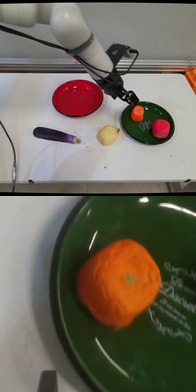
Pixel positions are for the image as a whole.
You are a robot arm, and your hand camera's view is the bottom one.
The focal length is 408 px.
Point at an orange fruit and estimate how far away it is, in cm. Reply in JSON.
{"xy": [118, 282], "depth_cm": 30.0}
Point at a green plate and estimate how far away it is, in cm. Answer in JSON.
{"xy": [138, 376], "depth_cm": 33.4}
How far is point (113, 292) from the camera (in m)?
0.299
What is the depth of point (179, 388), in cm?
34.1
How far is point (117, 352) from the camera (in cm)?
33.6
